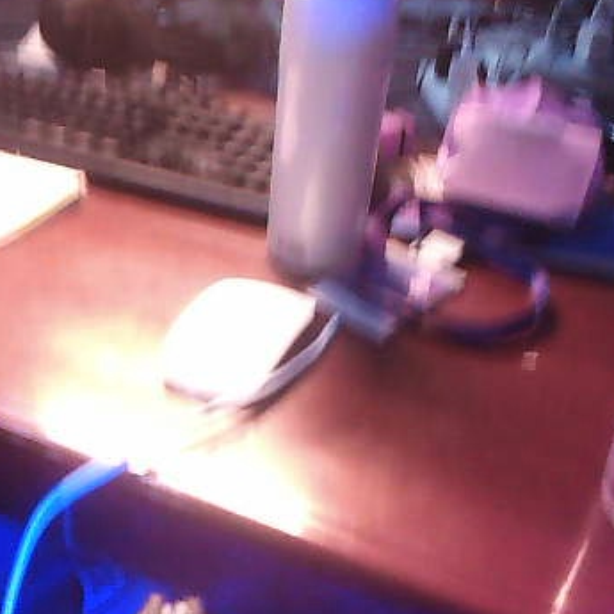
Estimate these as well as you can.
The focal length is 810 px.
**Question:** Any white mouse in view?
**Answer:** Yes.

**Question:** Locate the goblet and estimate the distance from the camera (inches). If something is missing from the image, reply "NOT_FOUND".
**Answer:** NOT_FOUND

